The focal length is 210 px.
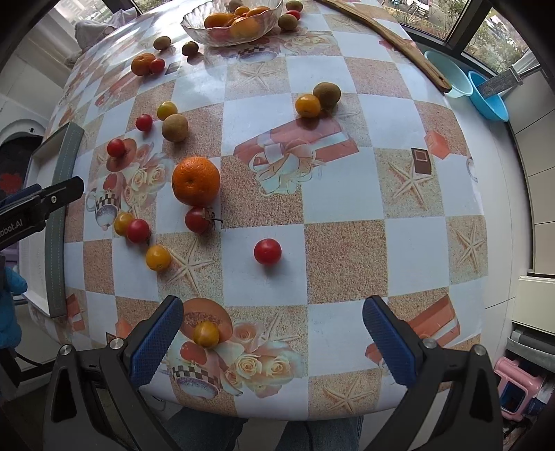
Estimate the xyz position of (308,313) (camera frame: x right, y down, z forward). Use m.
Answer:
(0.028, 0.060, 0.157)

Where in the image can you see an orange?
(196, 180)

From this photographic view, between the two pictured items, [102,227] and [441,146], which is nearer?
[441,146]

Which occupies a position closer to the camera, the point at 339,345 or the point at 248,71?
the point at 339,345

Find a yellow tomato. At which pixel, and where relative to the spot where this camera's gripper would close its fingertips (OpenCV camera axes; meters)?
(206,333), offset (-0.052, 0.039, 0.019)

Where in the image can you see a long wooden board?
[392, 37]

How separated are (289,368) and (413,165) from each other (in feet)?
0.676

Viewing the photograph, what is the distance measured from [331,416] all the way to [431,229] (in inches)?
7.62

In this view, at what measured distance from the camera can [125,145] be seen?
0.190 m

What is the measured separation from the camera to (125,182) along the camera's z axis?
185 millimetres

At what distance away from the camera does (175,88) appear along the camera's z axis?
0.614ft

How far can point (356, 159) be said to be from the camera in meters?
0.160

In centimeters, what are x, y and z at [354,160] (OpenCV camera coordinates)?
(6.8, -6.3, 16.0)

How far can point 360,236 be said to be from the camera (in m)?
0.157

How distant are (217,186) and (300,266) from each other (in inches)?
3.46

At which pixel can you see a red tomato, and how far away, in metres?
(267, 251), 0.149 metres

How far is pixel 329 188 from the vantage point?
0.531 ft

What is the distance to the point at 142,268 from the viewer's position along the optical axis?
17.6 centimetres

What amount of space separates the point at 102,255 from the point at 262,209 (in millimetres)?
189

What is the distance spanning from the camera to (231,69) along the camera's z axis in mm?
180
